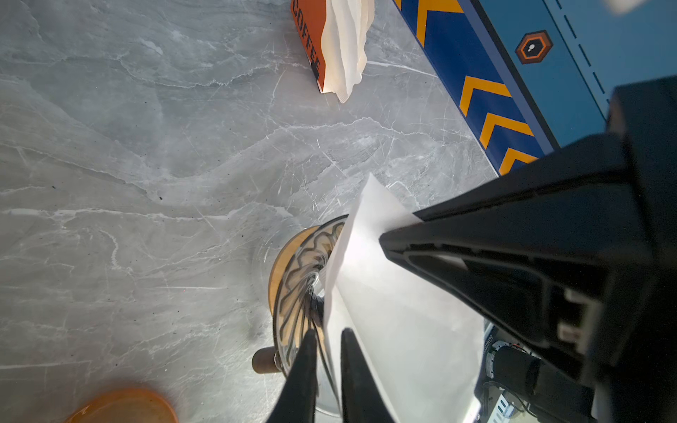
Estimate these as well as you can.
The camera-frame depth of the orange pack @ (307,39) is 32.7 cm.
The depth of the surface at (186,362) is 25.7 cm.
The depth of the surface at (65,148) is 23.9 cm.
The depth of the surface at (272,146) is 31.5 cm.
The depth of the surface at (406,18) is 49.0 cm.
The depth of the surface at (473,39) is 42.8 cm.
